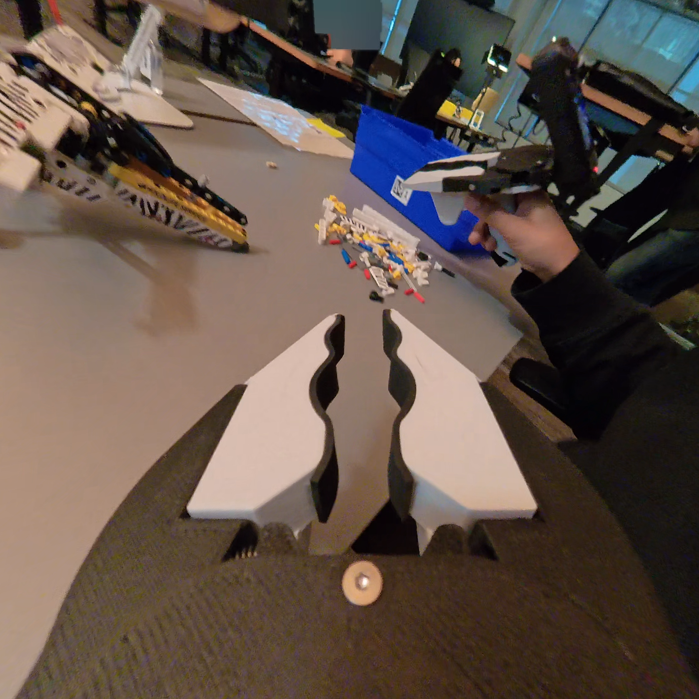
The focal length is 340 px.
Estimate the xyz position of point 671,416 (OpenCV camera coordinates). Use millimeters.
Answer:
(224, 46, 220)

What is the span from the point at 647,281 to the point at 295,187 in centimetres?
198.1

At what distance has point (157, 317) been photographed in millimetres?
230

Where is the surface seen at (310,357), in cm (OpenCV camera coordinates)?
(-1.2, 0.2, 10.7)

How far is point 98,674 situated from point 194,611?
0.037ft

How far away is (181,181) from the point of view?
0.873 feet

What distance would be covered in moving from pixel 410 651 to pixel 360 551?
14.3cm

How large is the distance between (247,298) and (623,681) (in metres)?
0.275

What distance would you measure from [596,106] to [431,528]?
1856 millimetres

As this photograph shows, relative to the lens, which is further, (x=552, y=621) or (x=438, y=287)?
(x=438, y=287)

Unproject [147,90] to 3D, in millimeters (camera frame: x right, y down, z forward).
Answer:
(-302, -390, 528)

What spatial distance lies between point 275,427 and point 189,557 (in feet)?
0.101

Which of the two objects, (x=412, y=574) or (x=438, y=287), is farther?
(x=438, y=287)

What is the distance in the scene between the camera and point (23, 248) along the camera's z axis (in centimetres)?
23.4

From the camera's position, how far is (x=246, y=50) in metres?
4.479

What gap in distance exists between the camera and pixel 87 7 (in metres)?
3.695

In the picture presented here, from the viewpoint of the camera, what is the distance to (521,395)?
111.5 cm

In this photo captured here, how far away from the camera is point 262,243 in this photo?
0.344 metres

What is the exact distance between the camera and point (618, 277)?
1.654m

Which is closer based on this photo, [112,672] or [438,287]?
[112,672]

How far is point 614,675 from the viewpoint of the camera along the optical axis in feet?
0.129
